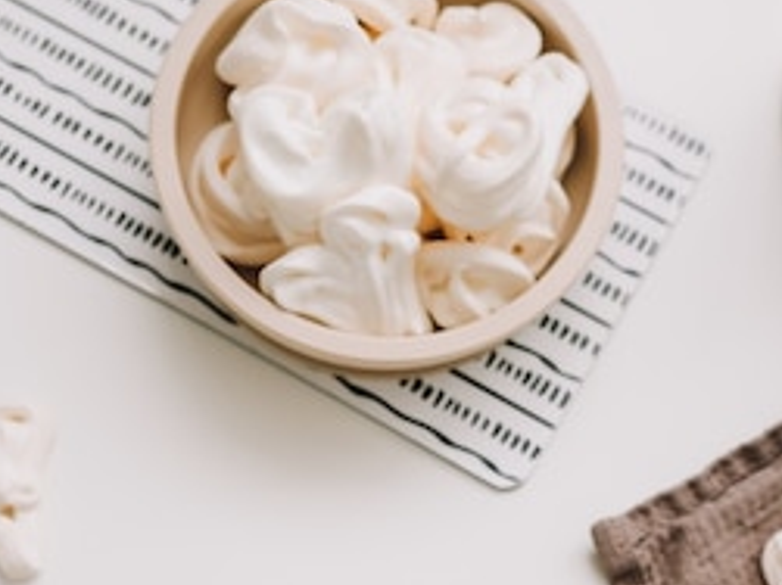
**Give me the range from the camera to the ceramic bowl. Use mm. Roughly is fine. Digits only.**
758

